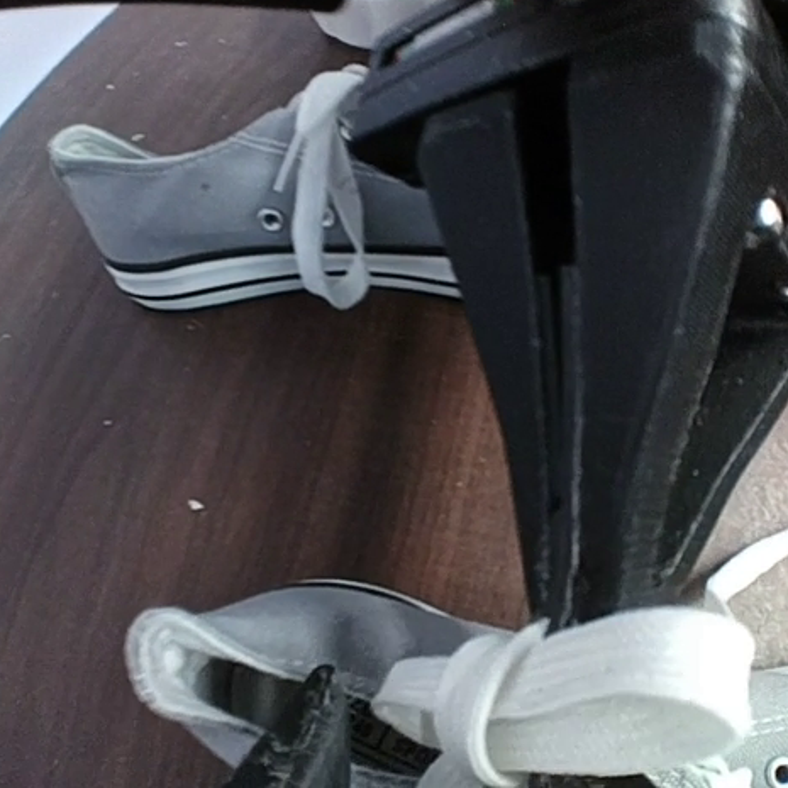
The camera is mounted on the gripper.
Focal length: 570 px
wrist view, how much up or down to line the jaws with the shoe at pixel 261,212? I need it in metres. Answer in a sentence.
Jog 0.070 m up.

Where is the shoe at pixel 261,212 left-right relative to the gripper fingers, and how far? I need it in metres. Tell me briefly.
Looks like 0.058 m to the left.

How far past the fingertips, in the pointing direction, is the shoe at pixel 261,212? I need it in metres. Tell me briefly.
Roughly 0.119 m.

